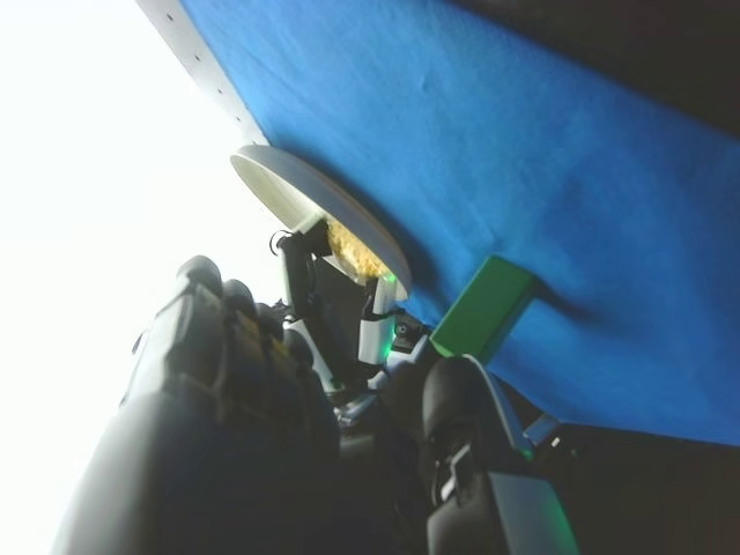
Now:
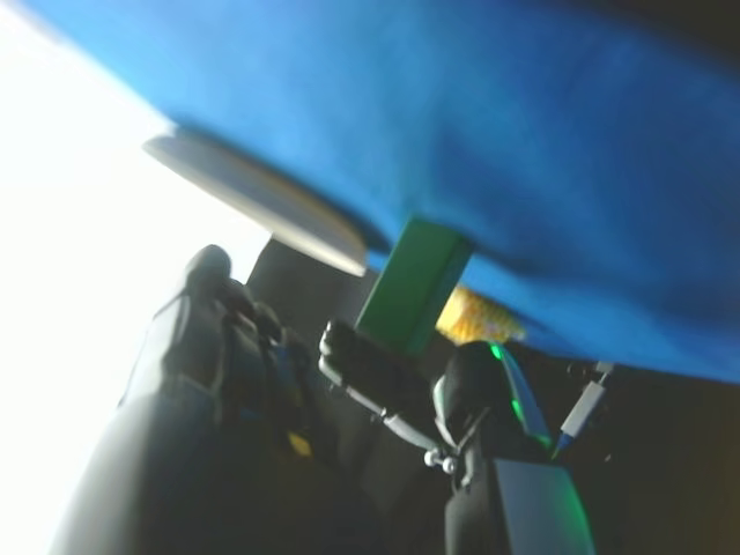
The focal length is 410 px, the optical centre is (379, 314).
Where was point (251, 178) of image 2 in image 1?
[338, 200]
